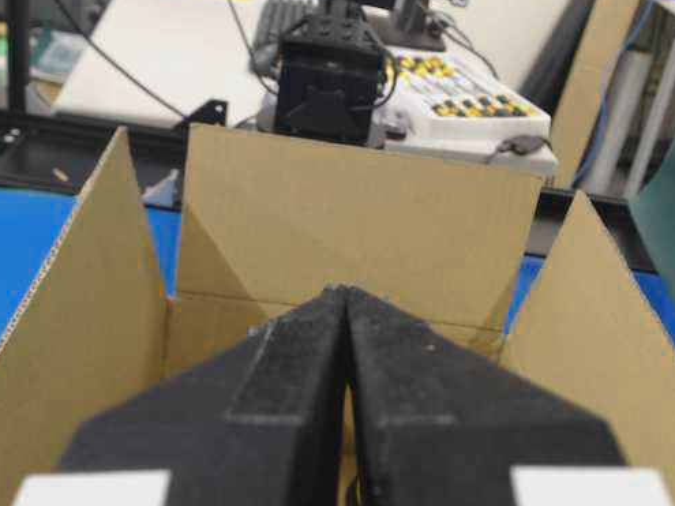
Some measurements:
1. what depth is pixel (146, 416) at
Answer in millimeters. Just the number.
99
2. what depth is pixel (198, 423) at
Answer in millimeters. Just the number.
96
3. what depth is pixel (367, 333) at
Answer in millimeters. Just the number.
124
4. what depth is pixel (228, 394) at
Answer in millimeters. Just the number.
107
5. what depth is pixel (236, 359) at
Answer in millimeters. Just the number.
119
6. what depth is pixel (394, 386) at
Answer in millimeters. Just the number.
101
